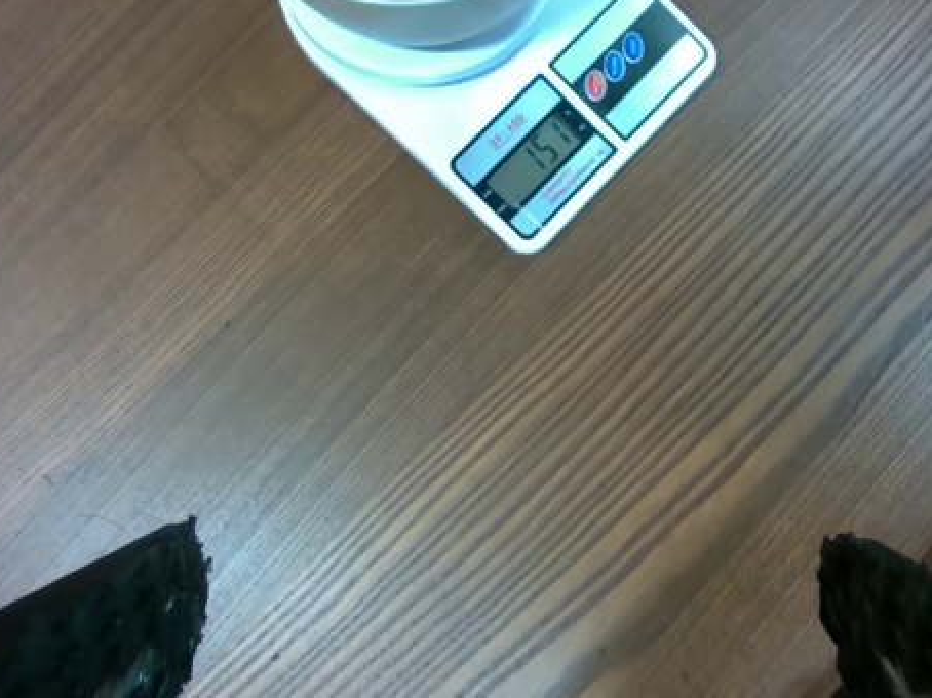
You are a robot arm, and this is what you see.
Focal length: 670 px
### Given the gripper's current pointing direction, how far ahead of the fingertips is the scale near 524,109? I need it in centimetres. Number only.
27.5

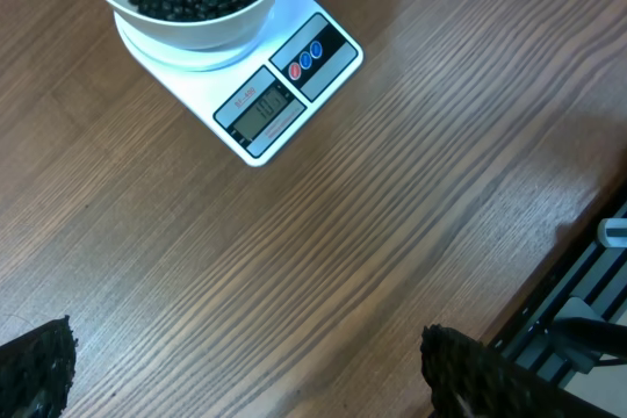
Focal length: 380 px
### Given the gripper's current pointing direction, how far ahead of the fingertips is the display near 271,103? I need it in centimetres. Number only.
27.0

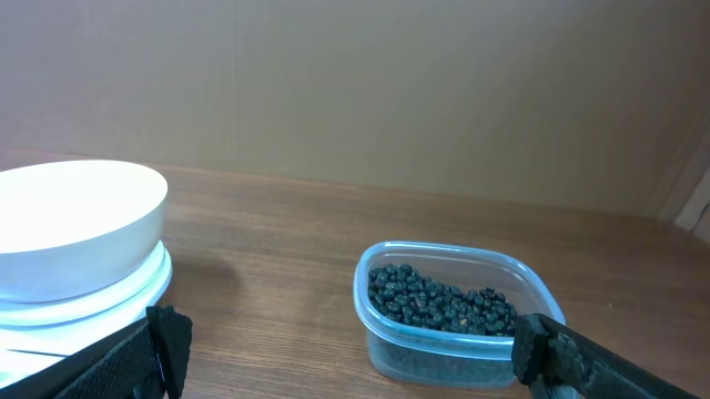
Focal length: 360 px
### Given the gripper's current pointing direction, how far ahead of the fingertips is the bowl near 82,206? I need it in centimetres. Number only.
25.8

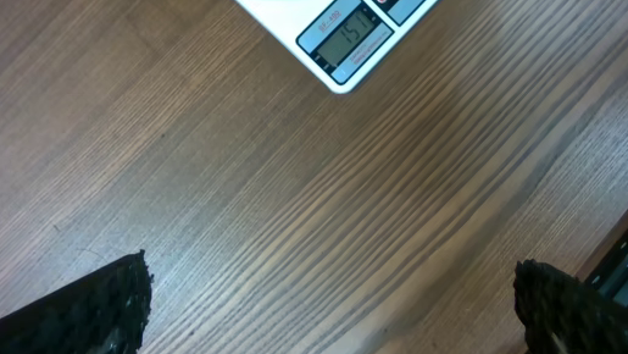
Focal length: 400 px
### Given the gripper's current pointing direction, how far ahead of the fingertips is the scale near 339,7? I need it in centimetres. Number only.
27.5

